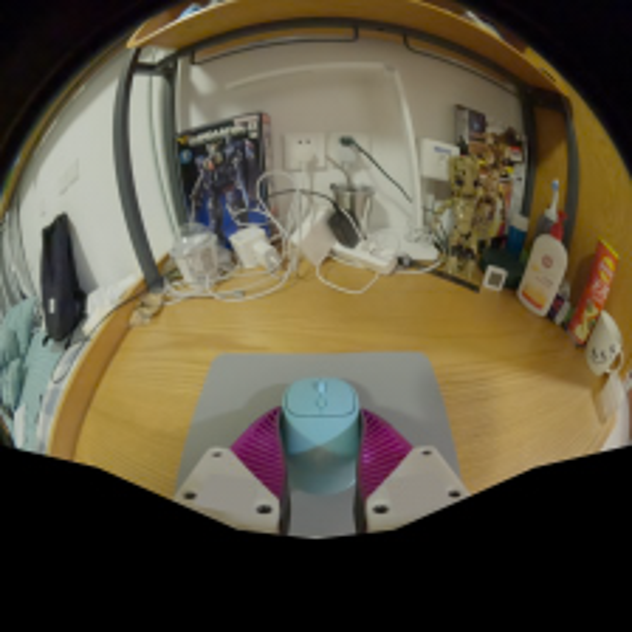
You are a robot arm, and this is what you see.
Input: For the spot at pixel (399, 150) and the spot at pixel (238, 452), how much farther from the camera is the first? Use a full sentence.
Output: The additional distance from the camera to the spot at pixel (399, 150), beyond the spot at pixel (238, 452), is 33 centimetres.
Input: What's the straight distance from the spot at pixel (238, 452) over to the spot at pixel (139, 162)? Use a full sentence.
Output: The real-world distance between the spot at pixel (238, 452) and the spot at pixel (139, 162) is approximately 67 centimetres.
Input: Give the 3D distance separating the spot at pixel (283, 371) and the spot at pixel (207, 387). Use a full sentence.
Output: The spot at pixel (283, 371) and the spot at pixel (207, 387) sit about 9 centimetres from each other.
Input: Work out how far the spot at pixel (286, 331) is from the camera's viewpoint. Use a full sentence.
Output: The photo places the spot at pixel (286, 331) at a depth of 33 centimetres.
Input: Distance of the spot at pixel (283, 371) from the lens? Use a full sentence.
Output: From the viewpoint of this photo, the spot at pixel (283, 371) is 27 centimetres away.
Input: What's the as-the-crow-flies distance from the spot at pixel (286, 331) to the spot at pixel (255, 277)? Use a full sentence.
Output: Measured point to point, the spot at pixel (286, 331) and the spot at pixel (255, 277) are 16 centimetres apart.
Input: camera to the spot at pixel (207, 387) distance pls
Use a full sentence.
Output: Relative to the camera, the spot at pixel (207, 387) sits at a depth of 26 centimetres.
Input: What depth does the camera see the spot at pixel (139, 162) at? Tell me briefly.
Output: The spot at pixel (139, 162) sits 39 centimetres from the camera.
